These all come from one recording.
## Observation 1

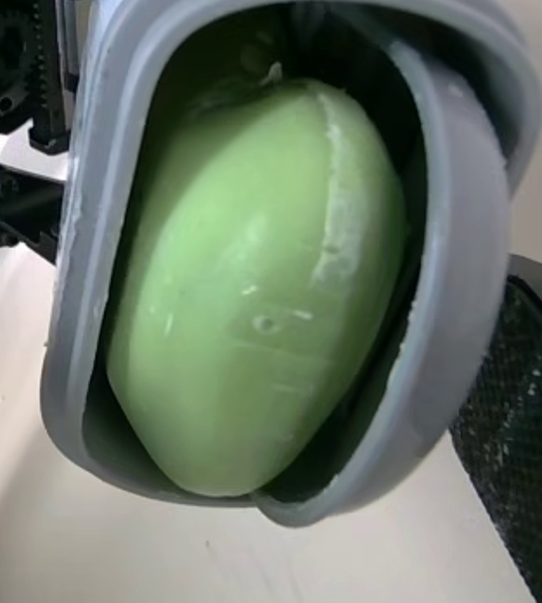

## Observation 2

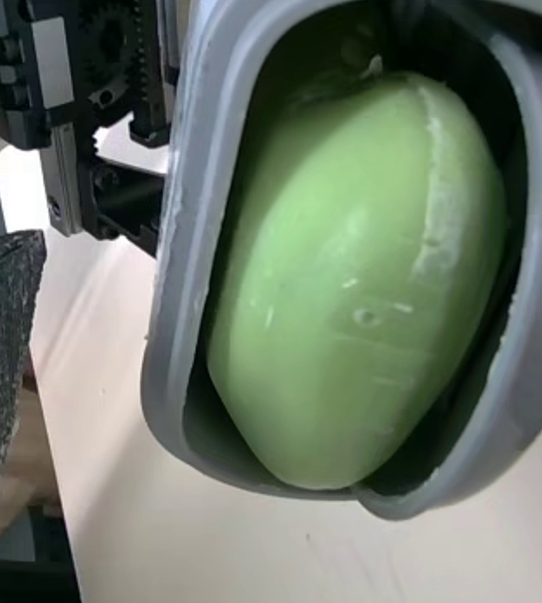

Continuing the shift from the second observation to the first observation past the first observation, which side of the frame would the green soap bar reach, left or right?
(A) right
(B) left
(B)
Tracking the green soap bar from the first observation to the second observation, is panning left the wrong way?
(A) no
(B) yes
(B)
